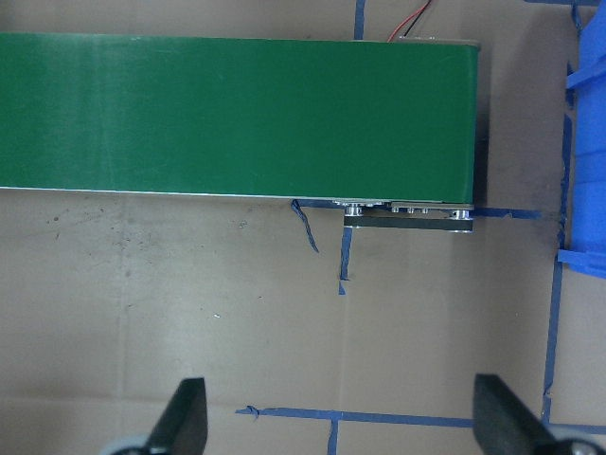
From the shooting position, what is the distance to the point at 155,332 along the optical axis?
0.50 meters

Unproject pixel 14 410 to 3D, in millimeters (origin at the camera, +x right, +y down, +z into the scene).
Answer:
(-335, 211, 504)

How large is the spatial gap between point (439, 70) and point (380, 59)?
0.188 feet

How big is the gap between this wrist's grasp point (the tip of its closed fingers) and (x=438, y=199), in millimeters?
296

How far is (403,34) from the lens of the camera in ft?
1.60

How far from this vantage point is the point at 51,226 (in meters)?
0.50

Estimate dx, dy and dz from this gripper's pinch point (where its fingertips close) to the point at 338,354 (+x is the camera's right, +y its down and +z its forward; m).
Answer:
(0.026, 0.085, 0.337)

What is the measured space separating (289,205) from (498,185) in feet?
0.77

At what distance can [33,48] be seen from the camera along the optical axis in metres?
0.42

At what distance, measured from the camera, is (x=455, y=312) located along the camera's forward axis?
0.49 m

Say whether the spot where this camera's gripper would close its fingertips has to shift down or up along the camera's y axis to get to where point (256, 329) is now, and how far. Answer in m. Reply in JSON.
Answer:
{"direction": "down", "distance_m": 0.057}

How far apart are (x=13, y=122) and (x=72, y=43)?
0.10 meters

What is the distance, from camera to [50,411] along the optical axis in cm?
50.3

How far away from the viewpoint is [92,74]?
1.383 feet

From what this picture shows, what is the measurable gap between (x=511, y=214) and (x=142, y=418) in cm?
47.6

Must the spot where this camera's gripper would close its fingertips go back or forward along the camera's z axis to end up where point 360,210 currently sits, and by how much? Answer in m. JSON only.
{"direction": "forward", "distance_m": 0.276}

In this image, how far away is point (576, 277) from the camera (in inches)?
19.31

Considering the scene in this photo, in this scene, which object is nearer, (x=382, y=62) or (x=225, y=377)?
(x=382, y=62)

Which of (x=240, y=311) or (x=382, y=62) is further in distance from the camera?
(x=240, y=311)

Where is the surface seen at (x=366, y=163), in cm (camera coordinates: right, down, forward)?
(5.9, -6.1, 42.0)

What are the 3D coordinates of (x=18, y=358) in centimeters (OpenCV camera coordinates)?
(-32.8, 15.0, 50.2)

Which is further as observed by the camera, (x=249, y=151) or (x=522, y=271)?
(x=522, y=271)

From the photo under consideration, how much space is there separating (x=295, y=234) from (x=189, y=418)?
0.37m

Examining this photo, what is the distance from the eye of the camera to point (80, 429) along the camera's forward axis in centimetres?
50.3

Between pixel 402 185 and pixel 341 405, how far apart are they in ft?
0.85
